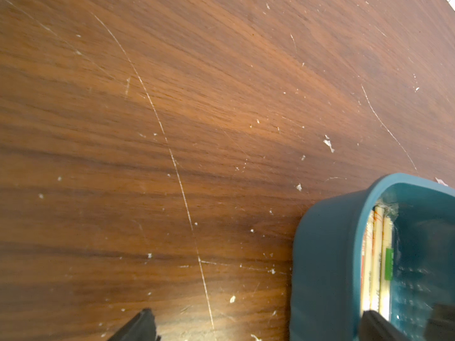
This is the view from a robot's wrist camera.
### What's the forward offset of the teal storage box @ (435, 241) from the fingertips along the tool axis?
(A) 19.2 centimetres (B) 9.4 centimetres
B

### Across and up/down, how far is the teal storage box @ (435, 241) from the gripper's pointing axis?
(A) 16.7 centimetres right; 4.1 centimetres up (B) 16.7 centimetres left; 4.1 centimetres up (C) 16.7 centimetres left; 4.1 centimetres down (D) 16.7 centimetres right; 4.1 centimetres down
D

